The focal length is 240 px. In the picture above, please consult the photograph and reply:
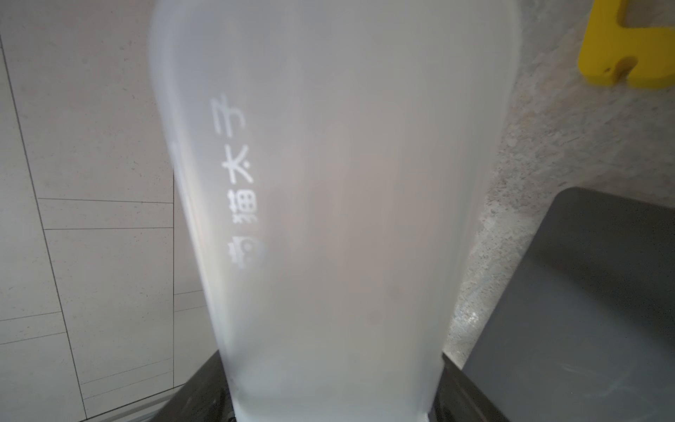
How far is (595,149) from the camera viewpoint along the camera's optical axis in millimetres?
124

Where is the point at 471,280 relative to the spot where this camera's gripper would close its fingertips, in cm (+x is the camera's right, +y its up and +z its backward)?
(10.6, 0.9, -8.1)

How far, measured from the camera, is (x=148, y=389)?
47.8 centimetres

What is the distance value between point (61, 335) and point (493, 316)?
560 millimetres

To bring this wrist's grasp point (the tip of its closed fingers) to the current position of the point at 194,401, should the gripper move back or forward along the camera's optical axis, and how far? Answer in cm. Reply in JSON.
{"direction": "back", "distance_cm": 3.3}

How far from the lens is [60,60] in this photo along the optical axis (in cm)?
24.8

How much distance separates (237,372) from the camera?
2.94 inches

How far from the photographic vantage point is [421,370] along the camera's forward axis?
78 millimetres

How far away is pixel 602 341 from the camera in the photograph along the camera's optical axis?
125mm

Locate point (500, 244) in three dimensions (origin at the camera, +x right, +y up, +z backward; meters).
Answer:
(0.117, -0.015, -0.161)

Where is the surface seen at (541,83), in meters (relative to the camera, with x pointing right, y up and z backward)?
(0.125, 0.075, -0.139)

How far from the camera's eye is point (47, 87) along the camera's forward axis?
251 millimetres

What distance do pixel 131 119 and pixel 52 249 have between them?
0.624 feet

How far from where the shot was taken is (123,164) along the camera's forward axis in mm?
312

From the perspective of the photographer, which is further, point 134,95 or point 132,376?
point 132,376

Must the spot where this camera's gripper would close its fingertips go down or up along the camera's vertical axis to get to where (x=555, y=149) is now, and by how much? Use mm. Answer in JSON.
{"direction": "up", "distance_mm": 89}

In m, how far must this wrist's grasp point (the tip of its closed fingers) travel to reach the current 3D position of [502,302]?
0.135

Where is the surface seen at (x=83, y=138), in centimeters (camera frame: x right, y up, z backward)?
(-29.2, 9.2, -28.2)

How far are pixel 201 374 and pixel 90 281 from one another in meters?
0.418

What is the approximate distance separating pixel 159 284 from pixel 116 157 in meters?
0.208

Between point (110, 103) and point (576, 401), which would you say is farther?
point (110, 103)

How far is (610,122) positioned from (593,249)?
0.200 feet

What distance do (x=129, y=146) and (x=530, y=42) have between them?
415 millimetres

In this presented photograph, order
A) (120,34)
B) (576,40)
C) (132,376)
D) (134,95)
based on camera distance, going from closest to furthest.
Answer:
(576,40) < (120,34) < (134,95) < (132,376)

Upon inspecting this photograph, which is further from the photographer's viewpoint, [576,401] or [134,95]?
[134,95]

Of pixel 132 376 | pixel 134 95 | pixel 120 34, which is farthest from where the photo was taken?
pixel 132 376

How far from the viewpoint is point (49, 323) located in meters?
0.340
